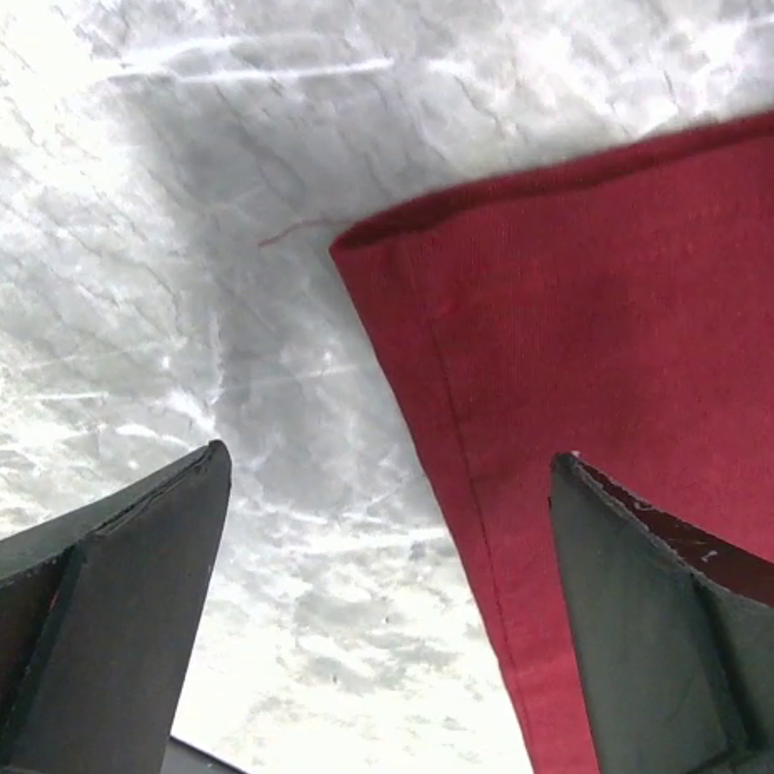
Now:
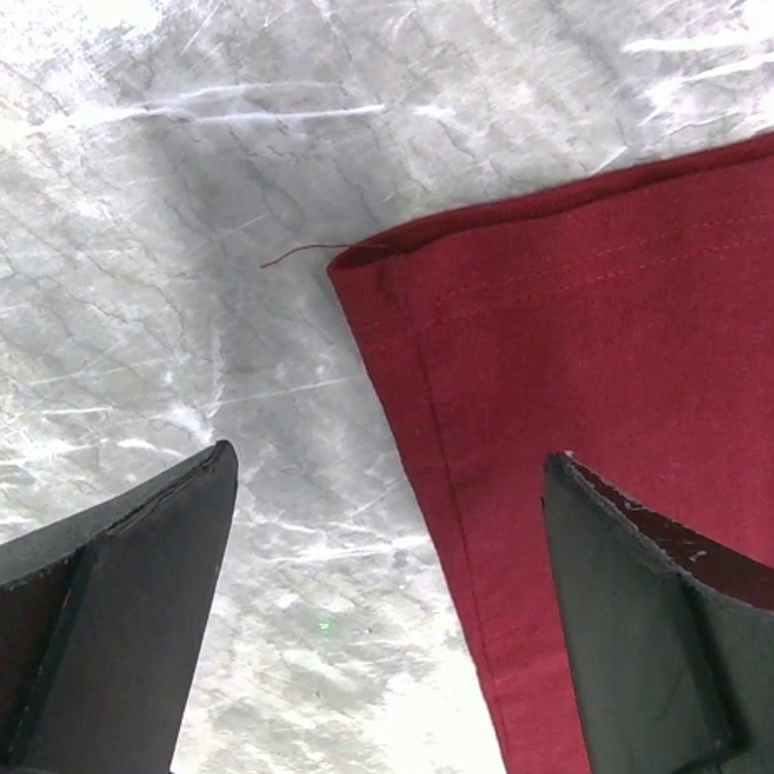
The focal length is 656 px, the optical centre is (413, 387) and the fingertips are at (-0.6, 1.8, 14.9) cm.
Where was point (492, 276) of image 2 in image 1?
[517, 256]
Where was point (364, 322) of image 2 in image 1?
[372, 307]
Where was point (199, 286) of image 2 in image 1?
[192, 265]
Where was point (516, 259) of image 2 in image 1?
[543, 237]
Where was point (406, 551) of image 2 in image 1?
[423, 543]
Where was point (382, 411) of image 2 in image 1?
[395, 401]
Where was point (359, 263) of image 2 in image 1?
[365, 242]
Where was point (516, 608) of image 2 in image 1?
[540, 601]
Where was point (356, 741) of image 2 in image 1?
[374, 724]
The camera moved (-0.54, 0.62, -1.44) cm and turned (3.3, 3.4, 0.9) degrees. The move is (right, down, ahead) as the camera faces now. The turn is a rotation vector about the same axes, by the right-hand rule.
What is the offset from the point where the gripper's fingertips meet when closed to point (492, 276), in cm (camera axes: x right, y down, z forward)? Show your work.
Match in image 1: (517, 256)
Lens distortion: small
Corrected for the turn = (517, 256) rotated by (-3.3, -3.4, -0.9) degrees = (475, 294)
Disparity in y = 294 − 276 = 18 px
Pixels from centre = 294 − 387 = -93 px
Depth = (focal length × move down − pixels from centre × move ahead) ÷ disparity = (656 × 0.62 − (-93) × (-1.44)) ÷ 18 = (406.72 − 133.92) ÷ 18 = 272.8 ÷ 18 = 15.2 cm
Right of the camera = (x − centre x) × depth ÷ focal length = (492 − 413) × 15.2 ÷ 656 = 1.8 cm
Down from the camera = (y − centre y) × depth ÷ focal length = (276 − 387) × 15.2 ÷ 656 = -2.6 cm
From the fingertips = (right, down, depth) − fingertips = (1.8, -2.6, 15.2) − (-0.6, 1.8, 14.9) = (2.4, -4.4, 0.3) cm
Between the fingers? no
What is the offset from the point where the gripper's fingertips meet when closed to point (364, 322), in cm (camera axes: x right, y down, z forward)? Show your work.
Match in image 1: (372, 307)
Lens distortion: small
Corrected for the turn = (372, 307) rotated by (-3.3, -3.4, -0.9) degrees = (332, 346)
Disparity in x = 332 − 364 = -32 px
Pixels from centre = 332 − 413 = -81 px
Depth = (focal length × move right − pixels from centre × move ahead) ÷ disparity = (656 × (-0.54) − (-81) × (-1.44)) ÷ (-32) = (-354.24 − 116.64) ÷ (-32) = -470.88 ÷ (-32) = 14.7 cm
Right of the camera = (x − centre x) × depth ÷ focal length = (364 − 413) × 14.7 ÷ 656 = -1.1 cm
Down from the camera = (y − centre y) × depth ÷ focal length = (322 − 387) × 14.7 ÷ 656 = -1.5 cm
From the fingertips = (right, down, depth) − fingertips = (-1.1, -1.5, 14.7) − (-0.6, 1.8, 14.9) = (-0.5, -3.3, -0.2) cm
Between the fingers? no
